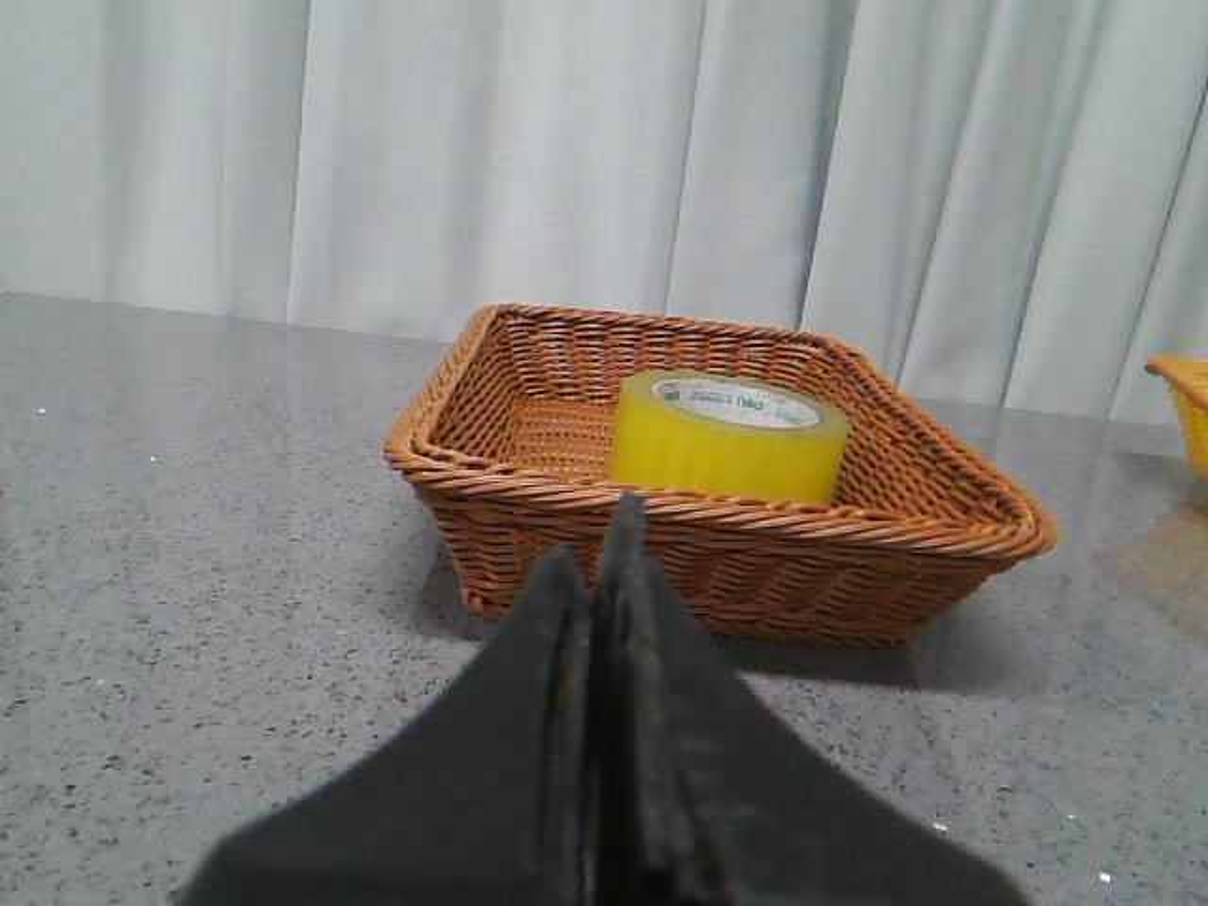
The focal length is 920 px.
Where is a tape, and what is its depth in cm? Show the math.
Pixel: (727, 435)
Opposite edges: (616, 424), (844, 446)
Span in the image = √((844 - 616)² + (446 - 424)²) = 229 px
Actual span ≈ 10.4 cm
Depth = focal length · actual span / span in the image = 920 · 10.4 / 229 = 41.8 cm
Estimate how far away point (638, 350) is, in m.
0.62
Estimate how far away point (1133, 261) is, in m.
0.78
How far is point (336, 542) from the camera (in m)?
0.40
